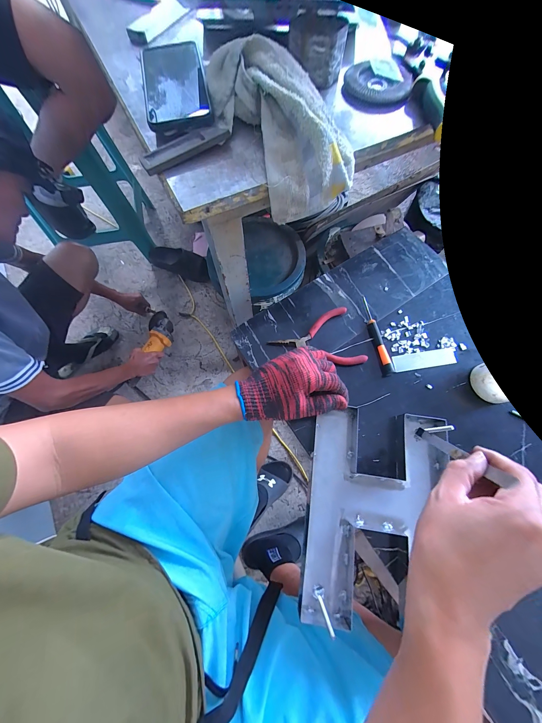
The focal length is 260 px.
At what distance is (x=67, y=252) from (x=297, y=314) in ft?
2.581

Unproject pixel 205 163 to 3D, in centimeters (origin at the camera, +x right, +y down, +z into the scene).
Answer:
(-7.9, -23.8, 30.6)

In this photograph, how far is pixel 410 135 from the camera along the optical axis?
1.128 ft

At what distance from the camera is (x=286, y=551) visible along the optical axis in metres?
0.690

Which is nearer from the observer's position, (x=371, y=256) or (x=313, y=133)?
(x=313, y=133)

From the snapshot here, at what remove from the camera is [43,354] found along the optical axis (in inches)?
26.04

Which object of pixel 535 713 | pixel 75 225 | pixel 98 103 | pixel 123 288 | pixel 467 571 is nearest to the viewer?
pixel 467 571

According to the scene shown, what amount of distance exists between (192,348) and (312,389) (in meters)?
0.813

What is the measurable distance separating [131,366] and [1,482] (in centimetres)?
65.5

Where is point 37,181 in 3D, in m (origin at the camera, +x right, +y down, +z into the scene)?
(-0.486, -0.374, 0.531)

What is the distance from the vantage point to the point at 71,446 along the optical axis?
0.273 metres

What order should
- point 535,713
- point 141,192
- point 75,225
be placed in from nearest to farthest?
point 535,713
point 75,225
point 141,192

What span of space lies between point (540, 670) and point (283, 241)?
959mm

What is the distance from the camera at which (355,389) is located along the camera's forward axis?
1.311ft

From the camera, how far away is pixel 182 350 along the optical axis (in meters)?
1.045

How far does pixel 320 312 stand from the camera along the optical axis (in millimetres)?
435

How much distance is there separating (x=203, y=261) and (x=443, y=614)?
3.950ft

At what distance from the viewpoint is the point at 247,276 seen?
0.502 metres

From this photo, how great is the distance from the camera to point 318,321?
0.423 metres

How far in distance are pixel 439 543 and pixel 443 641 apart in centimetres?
5.9

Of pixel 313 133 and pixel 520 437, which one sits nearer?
pixel 313 133

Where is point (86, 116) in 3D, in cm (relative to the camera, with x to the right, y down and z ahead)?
(-47.8, -63.3, 65.9)

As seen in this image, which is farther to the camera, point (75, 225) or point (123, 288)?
point (123, 288)
